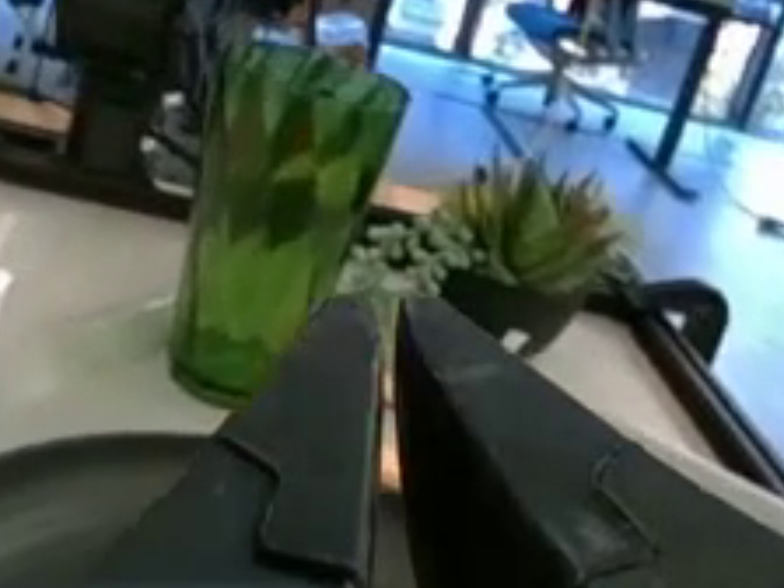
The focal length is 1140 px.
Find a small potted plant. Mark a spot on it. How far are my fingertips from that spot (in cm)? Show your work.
Where the fingertips would meet: at (409, 355), depth ~ 10.9 cm
Small potted plant: at (530, 218), depth ~ 60.7 cm
Ahead = object depth - fingertip depth = 60.7 - 10.9 = 49.8 cm
Right of the fingertips ~ 11.3 cm
Down from the fingertips ~ 1.2 cm
Distance = sqrt(ahead**2 + right**2 + down**2) = sqrt(49.8**2 + 11.3**2 + 1.2**2) = 51.1 cm
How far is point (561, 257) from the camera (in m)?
0.61
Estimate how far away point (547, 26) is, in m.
4.67
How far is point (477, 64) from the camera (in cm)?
491.2
